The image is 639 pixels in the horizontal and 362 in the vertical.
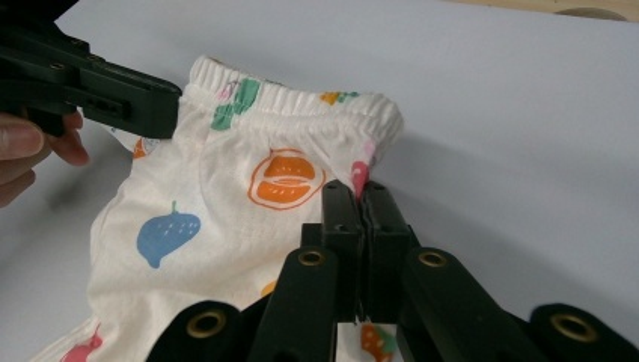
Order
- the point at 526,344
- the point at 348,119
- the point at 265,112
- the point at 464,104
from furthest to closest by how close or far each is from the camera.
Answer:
the point at 464,104 → the point at 265,112 → the point at 348,119 → the point at 526,344

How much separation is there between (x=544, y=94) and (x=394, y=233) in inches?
5.13

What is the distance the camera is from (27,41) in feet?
0.498

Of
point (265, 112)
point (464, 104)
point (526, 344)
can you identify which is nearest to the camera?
point (526, 344)

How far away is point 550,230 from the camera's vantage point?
0.123 metres

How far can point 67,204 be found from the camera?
0.227m

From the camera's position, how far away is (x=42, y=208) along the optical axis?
0.232 meters

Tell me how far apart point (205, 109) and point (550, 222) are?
153 mm

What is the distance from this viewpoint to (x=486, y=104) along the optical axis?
0.527 feet

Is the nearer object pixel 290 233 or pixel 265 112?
pixel 290 233

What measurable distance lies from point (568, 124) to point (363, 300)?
0.128m

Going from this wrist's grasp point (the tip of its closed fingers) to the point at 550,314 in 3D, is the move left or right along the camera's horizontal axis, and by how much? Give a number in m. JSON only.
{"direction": "right", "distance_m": 0.031}

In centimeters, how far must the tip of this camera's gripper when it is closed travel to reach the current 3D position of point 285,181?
2.5

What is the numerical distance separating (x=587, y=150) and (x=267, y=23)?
23.1cm

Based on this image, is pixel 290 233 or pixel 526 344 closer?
pixel 526 344

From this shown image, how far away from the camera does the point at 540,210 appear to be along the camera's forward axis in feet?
0.420

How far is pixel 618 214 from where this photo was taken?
0.389 ft

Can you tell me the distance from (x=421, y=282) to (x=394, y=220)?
19 millimetres

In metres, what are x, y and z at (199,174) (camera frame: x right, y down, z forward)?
(-0.050, -0.003, 0.137)

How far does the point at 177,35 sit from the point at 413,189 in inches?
10.74

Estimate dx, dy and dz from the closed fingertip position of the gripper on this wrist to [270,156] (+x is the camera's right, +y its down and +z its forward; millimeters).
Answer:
(-28, -16, 19)

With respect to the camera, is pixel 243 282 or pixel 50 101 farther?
pixel 50 101

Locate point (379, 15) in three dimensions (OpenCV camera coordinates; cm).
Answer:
(4.1, -11.3, 22.3)

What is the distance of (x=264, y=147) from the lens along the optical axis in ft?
0.440

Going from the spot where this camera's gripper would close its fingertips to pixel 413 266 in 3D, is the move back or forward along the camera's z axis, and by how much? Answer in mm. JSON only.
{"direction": "back", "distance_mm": 45}

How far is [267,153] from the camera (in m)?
0.132

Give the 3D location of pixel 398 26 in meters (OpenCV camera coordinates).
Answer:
(0.052, -0.100, 0.211)
